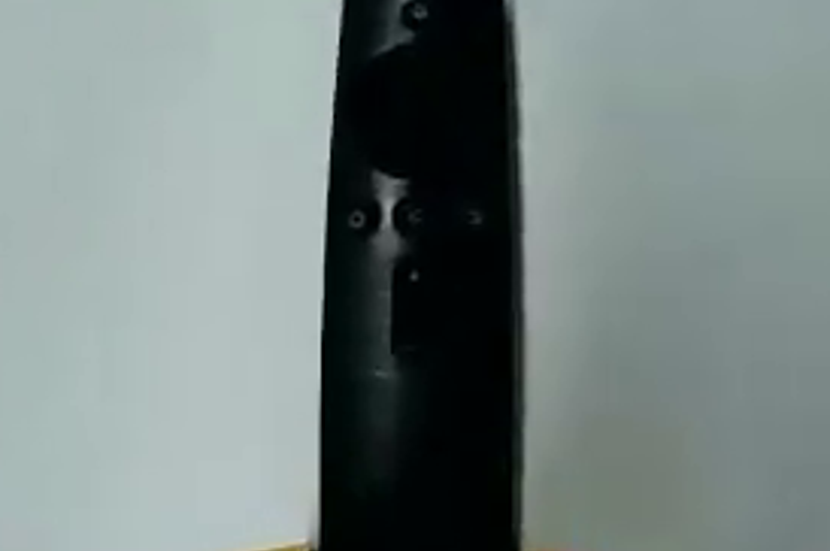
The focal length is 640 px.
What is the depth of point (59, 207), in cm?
14.7
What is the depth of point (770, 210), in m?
0.138
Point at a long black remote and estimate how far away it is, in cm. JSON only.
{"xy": [422, 237], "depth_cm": 11.8}
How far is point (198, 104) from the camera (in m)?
0.151
